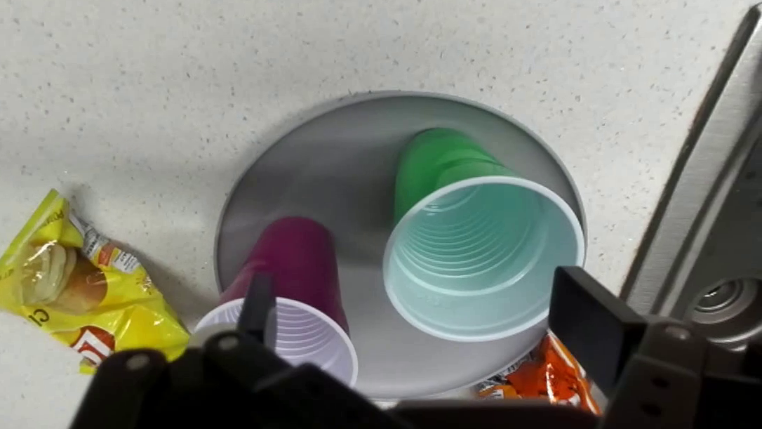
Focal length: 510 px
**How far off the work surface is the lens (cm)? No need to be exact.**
The camera is 32 cm above the work surface.

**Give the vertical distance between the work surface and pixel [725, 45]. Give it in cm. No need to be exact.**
Pixel [725, 45] is 0 cm above the work surface.

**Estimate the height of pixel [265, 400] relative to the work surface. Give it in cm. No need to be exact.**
Pixel [265, 400] is 26 cm above the work surface.

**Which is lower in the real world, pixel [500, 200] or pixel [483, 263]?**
Of pixel [500, 200] and pixel [483, 263], pixel [500, 200] is lower.

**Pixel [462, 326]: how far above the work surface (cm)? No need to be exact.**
Measured up from the work surface, pixel [462, 326] is at 11 cm.

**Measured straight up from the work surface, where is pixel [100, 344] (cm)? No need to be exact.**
Relative to the work surface, the height of pixel [100, 344] is 8 cm.

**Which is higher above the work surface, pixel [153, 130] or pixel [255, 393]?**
The one that's higher is pixel [255, 393].

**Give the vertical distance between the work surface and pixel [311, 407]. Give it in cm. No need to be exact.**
Pixel [311, 407] is 26 cm above the work surface.

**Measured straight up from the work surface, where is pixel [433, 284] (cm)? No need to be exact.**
Measured up from the work surface, pixel [433, 284] is at 8 cm.

